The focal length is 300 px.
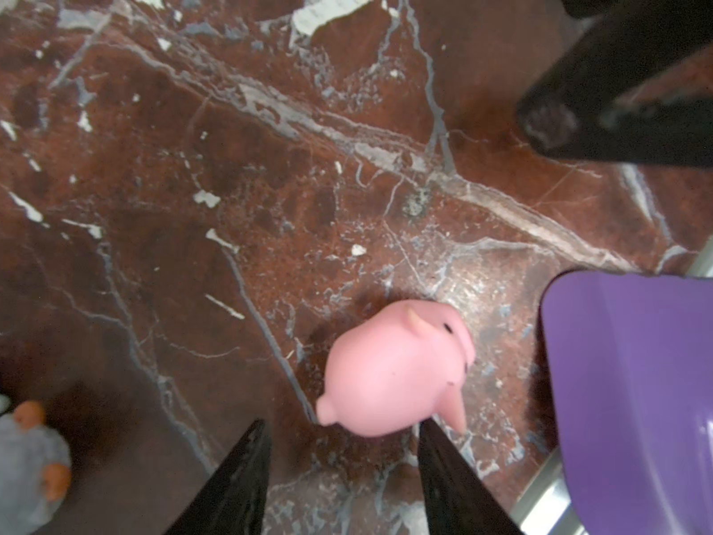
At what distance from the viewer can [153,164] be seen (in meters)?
0.10

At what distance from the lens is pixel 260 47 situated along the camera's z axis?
0.336 ft

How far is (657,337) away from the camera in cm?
9.8

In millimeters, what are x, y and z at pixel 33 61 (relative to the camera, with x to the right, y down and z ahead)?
(-113, -67, 100)

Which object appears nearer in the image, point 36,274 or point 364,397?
point 364,397

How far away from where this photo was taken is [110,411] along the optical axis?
0.336 ft

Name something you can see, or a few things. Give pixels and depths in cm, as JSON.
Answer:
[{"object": "marble floor", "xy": [149, 185], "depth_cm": 10.2}, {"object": "pink pig", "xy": [394, 370], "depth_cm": 8.0}]

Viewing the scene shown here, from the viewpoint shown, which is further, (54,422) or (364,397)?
(54,422)

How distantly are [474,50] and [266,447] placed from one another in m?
0.14

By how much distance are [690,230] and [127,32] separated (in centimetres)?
20.6

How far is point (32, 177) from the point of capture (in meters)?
0.10

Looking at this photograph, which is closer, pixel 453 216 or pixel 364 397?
pixel 364 397

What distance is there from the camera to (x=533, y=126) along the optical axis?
66 mm

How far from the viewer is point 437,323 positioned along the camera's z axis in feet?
0.28

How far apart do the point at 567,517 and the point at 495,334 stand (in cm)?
6.6

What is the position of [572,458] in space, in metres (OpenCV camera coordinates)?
(0.065, 0.054, 0.094)

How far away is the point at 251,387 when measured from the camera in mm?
104

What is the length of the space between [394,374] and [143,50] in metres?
0.13
